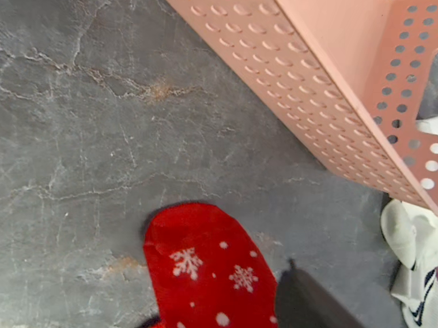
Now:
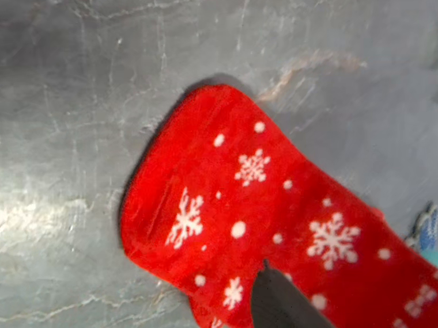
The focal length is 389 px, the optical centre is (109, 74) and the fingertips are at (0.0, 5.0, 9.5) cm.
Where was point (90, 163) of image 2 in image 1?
[35, 298]
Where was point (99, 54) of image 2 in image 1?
[51, 222]
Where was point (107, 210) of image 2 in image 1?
out of view
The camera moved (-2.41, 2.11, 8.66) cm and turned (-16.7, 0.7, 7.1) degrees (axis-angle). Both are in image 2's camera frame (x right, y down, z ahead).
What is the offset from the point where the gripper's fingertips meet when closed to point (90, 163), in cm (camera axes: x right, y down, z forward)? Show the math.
In image 1: (35, 298)
Lens distortion: small, but non-square pixels can throw off triangulation
Estimated depth ≈ 13.9 cm
Right of the camera ≈ -0.7 cm
Down from the camera ≈ 3.0 cm
From the fingertips = (right, down, depth) - fingertips = (-0.7, 3.0, 13.9) - (0.0, 5.0, 9.5) = (-0.7, -2.0, 4.4) cm
Between the fingers? no
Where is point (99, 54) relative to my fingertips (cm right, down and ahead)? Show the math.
In image 1: (51, 222)
Lens distortion: small, but non-square pixels can throw off triangulation
Estimated depth ≈ 13.1 cm
Right of the camera = (x - centre x) · depth / focal length = (99 - 109) · 13.1 / 389 = -0.3 cm
Down from the camera = (y - centre y) · depth / focal length = (54 - 74) · 13.1 / 389 = -0.7 cm
From the fingertips = (right, down, depth) - fingertips = (-0.3, -0.7, 13.1) - (0.0, 5.0, 9.5) = (-0.3, -5.7, 3.6) cm
Between the fingers? no
